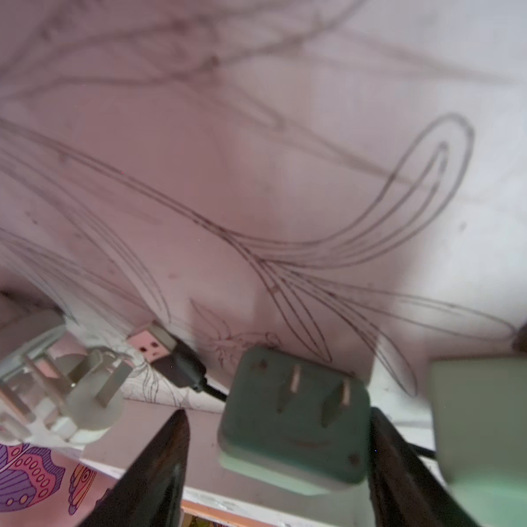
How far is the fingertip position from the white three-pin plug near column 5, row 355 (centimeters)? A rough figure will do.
8
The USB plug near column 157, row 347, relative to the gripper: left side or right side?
left
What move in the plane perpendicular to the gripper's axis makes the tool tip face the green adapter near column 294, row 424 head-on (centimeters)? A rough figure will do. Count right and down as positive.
1, -1
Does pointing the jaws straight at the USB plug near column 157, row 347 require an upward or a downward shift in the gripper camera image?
up
